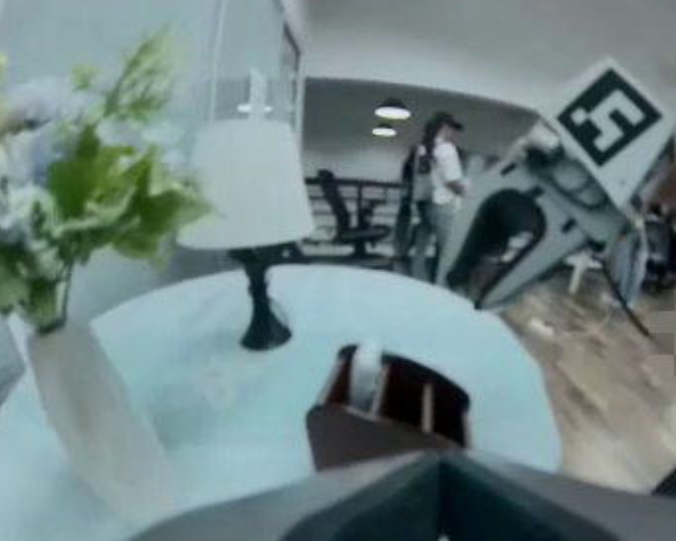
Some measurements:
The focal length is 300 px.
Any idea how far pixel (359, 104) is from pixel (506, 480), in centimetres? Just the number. 481
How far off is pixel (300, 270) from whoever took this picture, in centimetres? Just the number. 96
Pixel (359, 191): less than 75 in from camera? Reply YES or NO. NO
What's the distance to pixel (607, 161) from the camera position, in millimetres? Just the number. 126
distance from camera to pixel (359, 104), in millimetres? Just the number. 4190
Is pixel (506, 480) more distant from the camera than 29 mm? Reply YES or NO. YES
